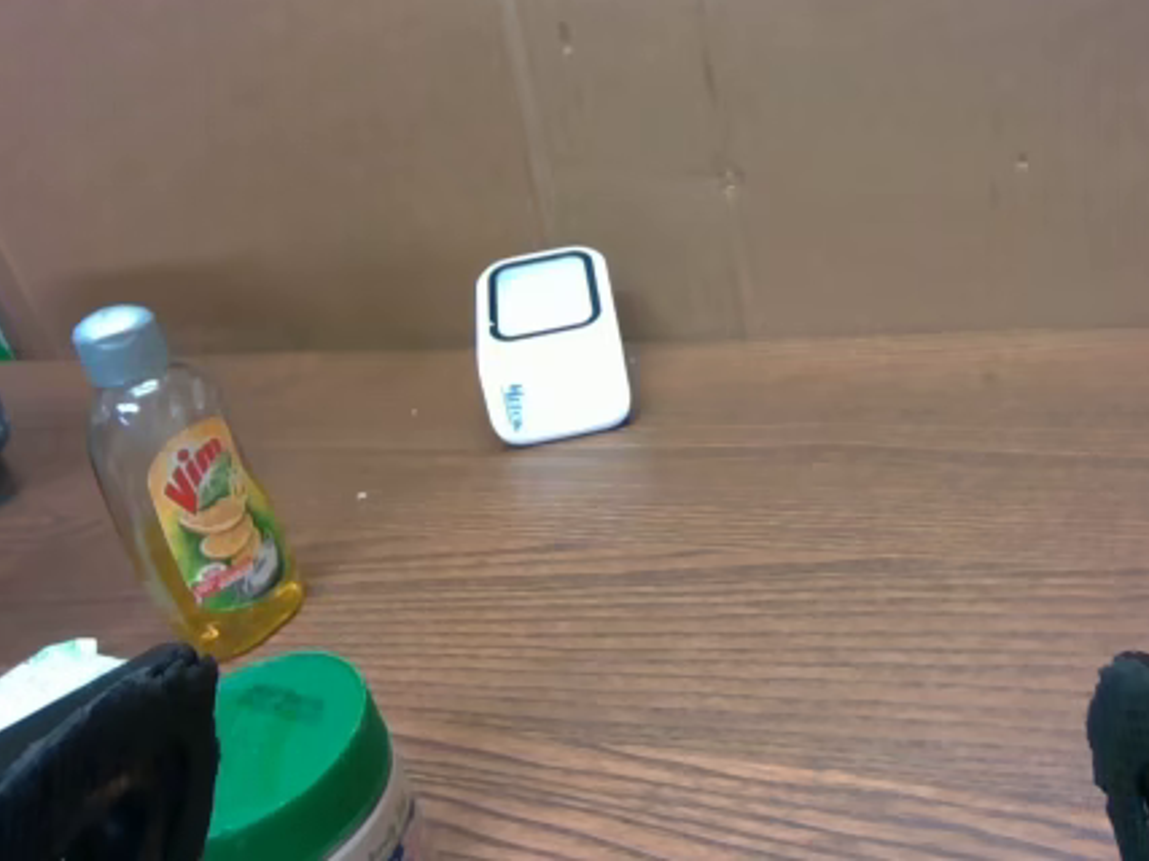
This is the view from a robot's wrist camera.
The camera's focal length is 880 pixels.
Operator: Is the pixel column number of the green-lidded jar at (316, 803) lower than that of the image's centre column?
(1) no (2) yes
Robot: 2
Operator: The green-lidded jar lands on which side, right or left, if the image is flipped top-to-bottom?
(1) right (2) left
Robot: 2
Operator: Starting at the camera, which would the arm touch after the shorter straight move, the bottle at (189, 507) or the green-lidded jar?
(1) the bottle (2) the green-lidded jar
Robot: 2
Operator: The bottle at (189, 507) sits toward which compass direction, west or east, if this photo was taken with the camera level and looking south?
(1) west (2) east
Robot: 2
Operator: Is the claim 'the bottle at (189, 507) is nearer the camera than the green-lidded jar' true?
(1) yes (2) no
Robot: 2
